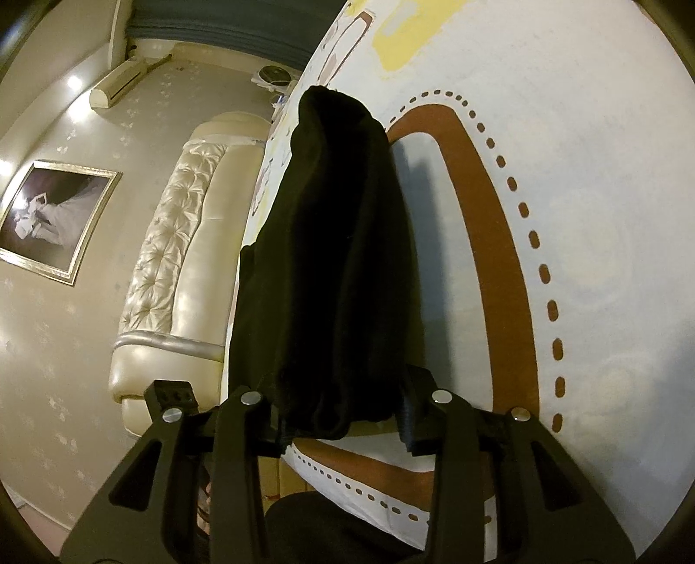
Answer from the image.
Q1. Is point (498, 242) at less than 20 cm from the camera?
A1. Yes.

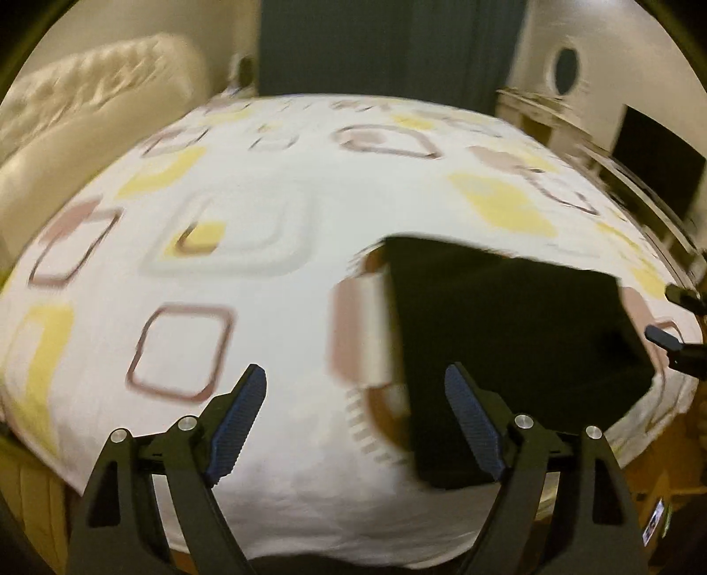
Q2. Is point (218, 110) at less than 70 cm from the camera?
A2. No.

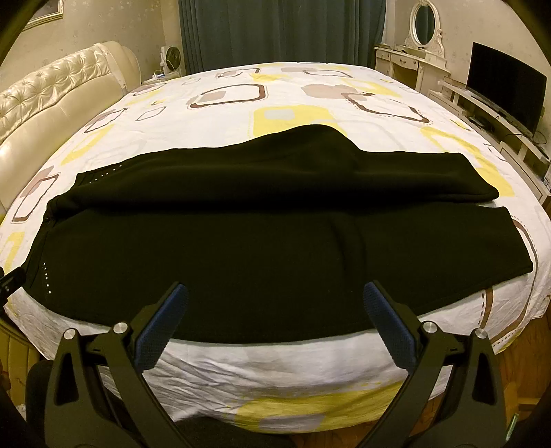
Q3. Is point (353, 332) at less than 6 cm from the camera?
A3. No.

